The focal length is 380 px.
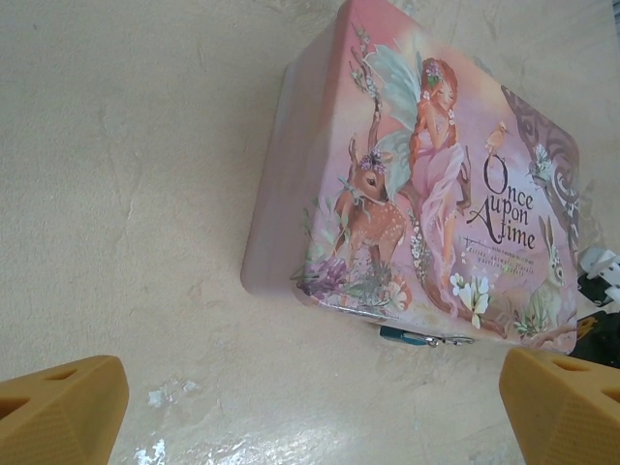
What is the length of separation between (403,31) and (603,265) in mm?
269

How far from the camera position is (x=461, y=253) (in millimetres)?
230

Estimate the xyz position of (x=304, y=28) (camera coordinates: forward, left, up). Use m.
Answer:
(0.293, 0.002, 0.158)

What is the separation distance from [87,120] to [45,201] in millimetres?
51

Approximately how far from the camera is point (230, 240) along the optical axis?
24.4 cm

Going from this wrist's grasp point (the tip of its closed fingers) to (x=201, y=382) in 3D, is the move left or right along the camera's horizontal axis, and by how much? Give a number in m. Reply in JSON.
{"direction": "left", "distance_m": 0.064}

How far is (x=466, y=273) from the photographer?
0.23 m

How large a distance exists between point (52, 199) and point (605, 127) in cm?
69.2

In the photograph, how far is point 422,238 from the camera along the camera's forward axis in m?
0.21

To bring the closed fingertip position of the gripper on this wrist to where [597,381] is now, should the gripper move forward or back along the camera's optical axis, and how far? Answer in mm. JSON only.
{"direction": "back", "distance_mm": 21}

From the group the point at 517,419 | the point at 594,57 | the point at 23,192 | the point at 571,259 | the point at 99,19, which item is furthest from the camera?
the point at 594,57

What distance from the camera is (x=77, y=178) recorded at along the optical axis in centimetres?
20.4

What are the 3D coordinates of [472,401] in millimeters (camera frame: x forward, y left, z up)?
(344, -151, -154)

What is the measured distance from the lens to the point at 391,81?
213mm

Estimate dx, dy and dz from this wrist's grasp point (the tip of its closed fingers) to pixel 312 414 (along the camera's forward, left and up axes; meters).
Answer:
(0.167, -0.002, -0.091)

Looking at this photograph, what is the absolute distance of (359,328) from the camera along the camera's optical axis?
288 millimetres

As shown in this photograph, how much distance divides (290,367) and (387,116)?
17.1cm

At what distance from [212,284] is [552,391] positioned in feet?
0.63

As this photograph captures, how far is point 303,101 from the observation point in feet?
0.74

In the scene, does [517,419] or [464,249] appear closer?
[517,419]

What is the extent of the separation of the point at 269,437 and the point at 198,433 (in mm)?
48

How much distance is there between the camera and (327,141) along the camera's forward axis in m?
0.19

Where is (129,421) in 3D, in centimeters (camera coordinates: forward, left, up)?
(20.4, 9.6, -10.3)

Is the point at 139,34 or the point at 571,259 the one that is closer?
the point at 139,34

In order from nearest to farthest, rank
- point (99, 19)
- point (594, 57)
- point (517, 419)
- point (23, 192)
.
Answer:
point (517, 419) < point (23, 192) < point (99, 19) < point (594, 57)

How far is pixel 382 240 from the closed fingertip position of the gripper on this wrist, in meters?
0.12

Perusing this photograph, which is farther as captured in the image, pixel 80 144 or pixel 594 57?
pixel 594 57
